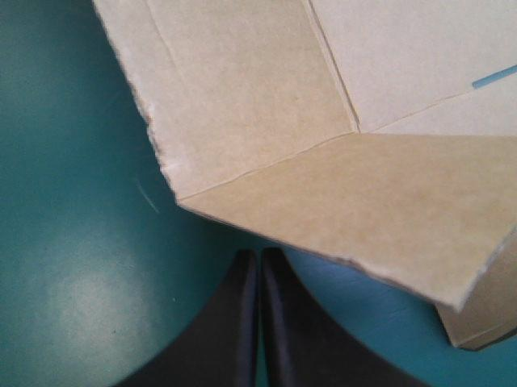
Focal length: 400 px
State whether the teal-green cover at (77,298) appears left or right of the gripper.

Left.

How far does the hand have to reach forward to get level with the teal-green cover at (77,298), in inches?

About 1.9in along the axis.

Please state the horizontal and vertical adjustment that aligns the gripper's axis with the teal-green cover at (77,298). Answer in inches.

Go 3.2in left and 1.7in down.

